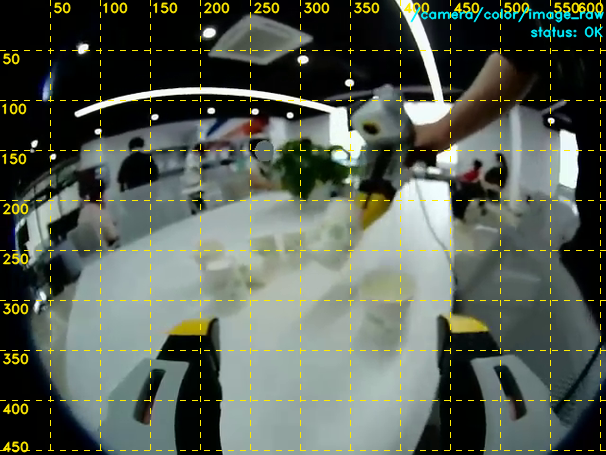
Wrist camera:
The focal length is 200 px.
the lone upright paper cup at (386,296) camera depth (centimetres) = 21.2
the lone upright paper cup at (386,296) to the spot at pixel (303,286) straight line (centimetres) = 19.9
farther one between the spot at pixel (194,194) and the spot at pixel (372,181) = spot at pixel (194,194)
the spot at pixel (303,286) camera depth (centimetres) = 37.6
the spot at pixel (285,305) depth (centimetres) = 32.9
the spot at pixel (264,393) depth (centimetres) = 17.4
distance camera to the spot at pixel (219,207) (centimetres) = 111.0
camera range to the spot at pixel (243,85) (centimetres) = 325.3
